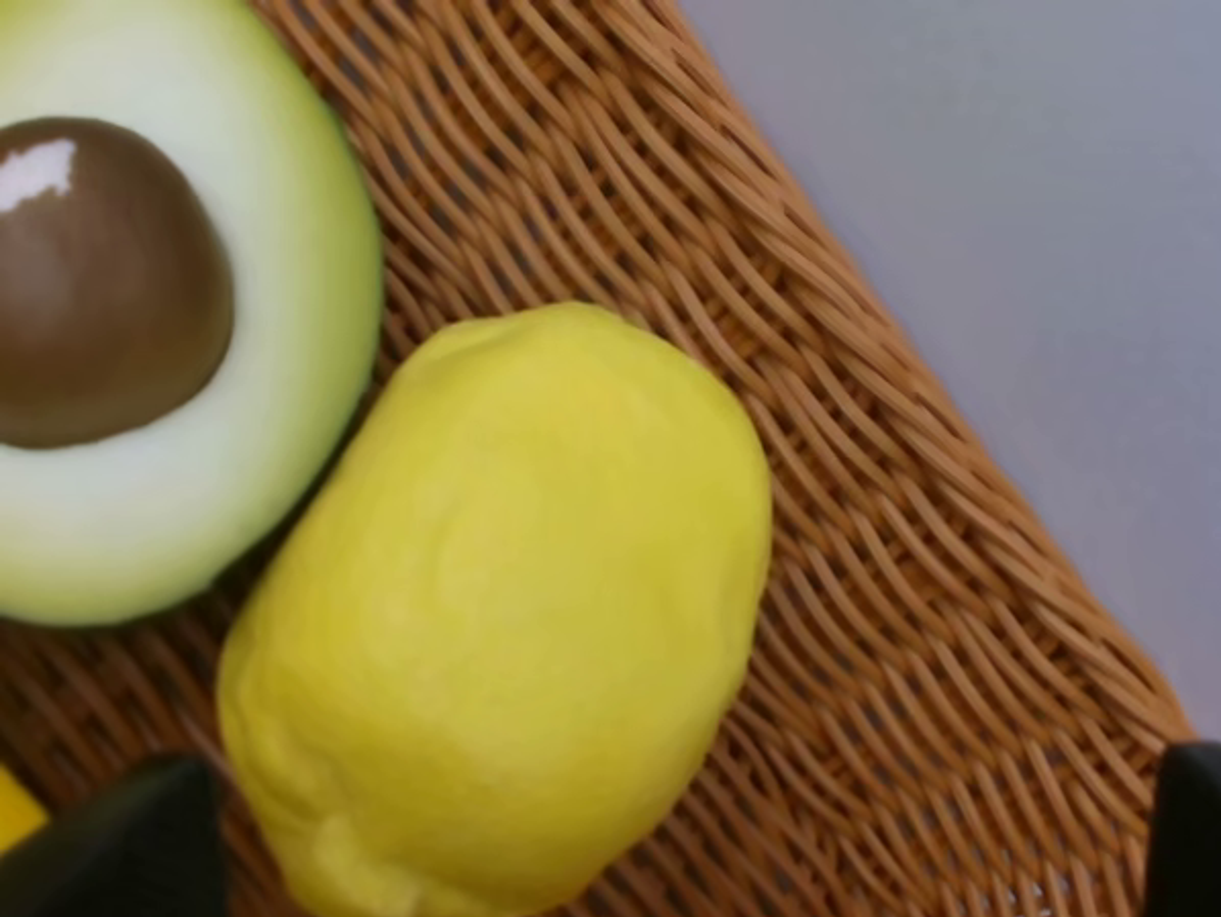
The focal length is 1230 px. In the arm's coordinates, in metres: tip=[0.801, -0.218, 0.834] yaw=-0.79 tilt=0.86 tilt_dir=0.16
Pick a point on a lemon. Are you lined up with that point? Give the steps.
Lemon: pixel (501, 615)
Going straight down, the gripper lands at: (596, 817)
Offset right in the picture ≈ -0.013 m
Offset up in the picture ≈ 0.021 m
Picture right, in the arm's axes = (cos(yaw), sin(yaw)) = (cos(-0.79), sin(-0.79)) = (0.704, -0.710)
Picture up, in the arm's axes = (-sin(yaw), cos(yaw)) = (0.710, 0.704)
Move = offset right * picture right + offset up * picture up = -0.013 * (0.704, -0.710) + 0.021 * (0.710, 0.704) = (0.006, 0.024) m
Goal = tip + move = (0.801, -0.218) + (0.006, 0.024) = (0.807, -0.194) m
Length of the move = sqrt(0.006^2 + 0.024^2) = 0.025 m
Lined up (within 0.02 m)? 0.025 >= 0.02, so no
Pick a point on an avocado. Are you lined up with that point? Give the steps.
Avocado: pixel (143, 307)
Going straight down, the gripper lands at: (596, 817)
Offset right in the picture ≈ -0.048 m
Offset up in the picture ≈ 0.054 m
Picture right, in the arm's axes = (cos(yaw), sin(yaw)) = (cos(-0.79), sin(-0.79)) = (0.704, -0.710)
Picture up, in the arm's axes = (-sin(yaw), cos(yaw)) = (0.710, 0.704)
Move = offset right * picture right + offset up * picture up = -0.048 * (0.704, -0.710) + 0.054 * (0.710, 0.704) = (0.005, 0.072) m
Goal = tip + move = (0.801, -0.218) + (0.005, 0.072) = (0.806, -0.146) m
Length of the move = sqrt(0.005^2 + 0.072^2) = 0.072 m
Lined up (within 0.02 m)? 0.072 >= 0.02, so no
